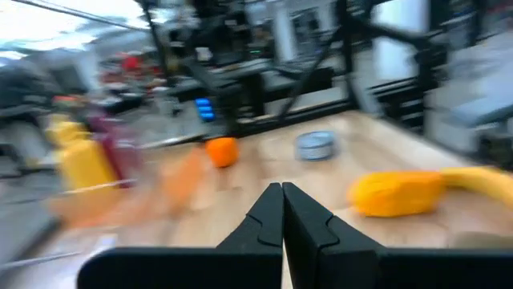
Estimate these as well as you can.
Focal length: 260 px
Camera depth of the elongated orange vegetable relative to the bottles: closer.
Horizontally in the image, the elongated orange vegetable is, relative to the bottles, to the right.
